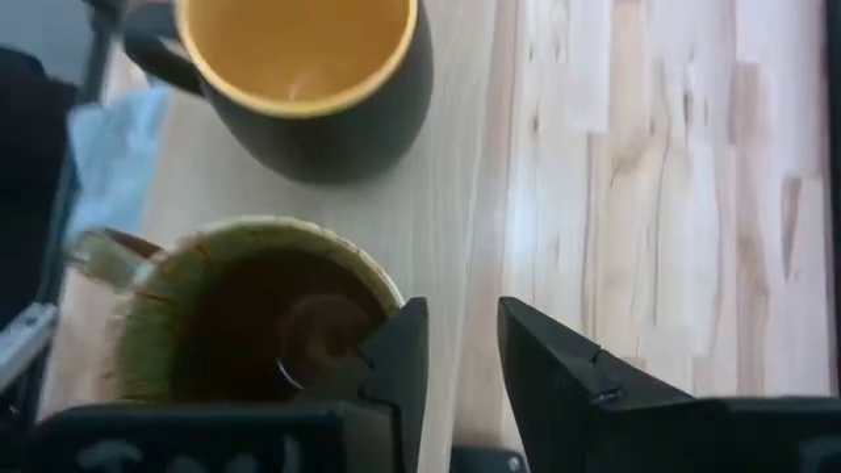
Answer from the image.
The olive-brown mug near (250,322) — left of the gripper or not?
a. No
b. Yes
b.
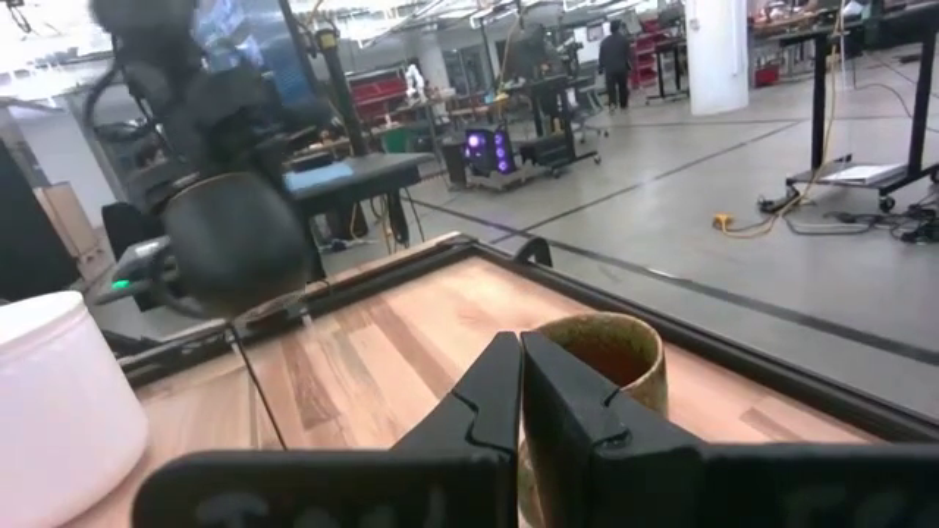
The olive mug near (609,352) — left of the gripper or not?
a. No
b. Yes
a.
